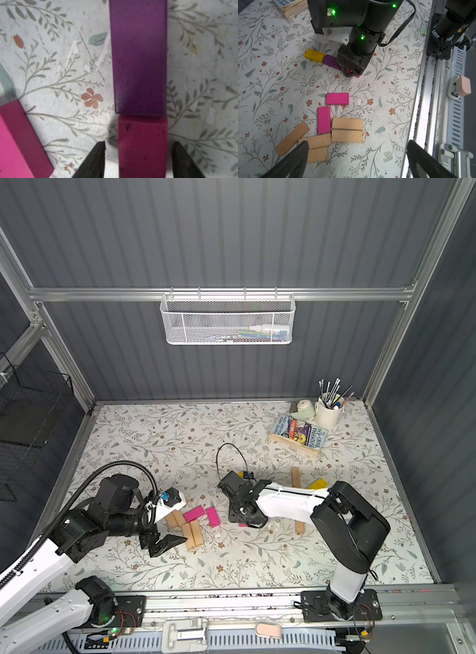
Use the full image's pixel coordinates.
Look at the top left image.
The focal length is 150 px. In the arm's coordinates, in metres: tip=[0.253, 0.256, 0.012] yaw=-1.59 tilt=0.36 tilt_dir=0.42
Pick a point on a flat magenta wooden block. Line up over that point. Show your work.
Flat magenta wooden block: at (143, 153)
Spot straight below the gripper: (140, 150)
Error right in the image: about 0.003 m
Error up in the image: about 0.007 m (measured parallel to the ground, though from here the point appears below the landing spot)
Image right, in the arm's axes = (cos(yaw), sin(yaw)) = (cos(-1.59), sin(-1.59)) = (-0.019, -1.000)
Image up, in the arm's axes = (-sin(yaw), cos(yaw)) = (1.000, -0.019)
Move = error right * image right + error up * image up = 0.003 * (-0.019, -1.000) + 0.007 * (1.000, -0.019) = (0.007, -0.003) m
Goal = tip + move = (0.253, 0.256) + (0.007, -0.003) = (0.260, 0.253) m
Length of the move = sqrt(0.007^2 + (-0.003)^2) = 0.008 m
Already lined up (within 0.02 m)? 0.008 < 0.02, so yes
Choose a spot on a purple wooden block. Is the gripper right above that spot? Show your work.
Purple wooden block: at (138, 53)
Spot straight below the gripper: (140, 150)
Error right in the image: about 0.001 m
Error up in the image: about 0.060 m
Image right, in the arm's axes = (cos(yaw), sin(yaw)) = (cos(-1.59), sin(-1.59)) = (-0.019, -1.000)
Image up, in the arm's axes = (-sin(yaw), cos(yaw)) = (1.000, -0.019)
Move = error right * image right + error up * image up = 0.001 * (-0.019, -1.000) + 0.060 * (1.000, -0.019) = (0.060, -0.002) m
Goal = tip + move = (0.253, 0.256) + (0.060, -0.002) = (0.313, 0.254) m
Length of the move = sqrt(0.060^2 + (-0.002)^2) = 0.060 m
Lined up (within 0.02 m)? 0.060 >= 0.02, so no
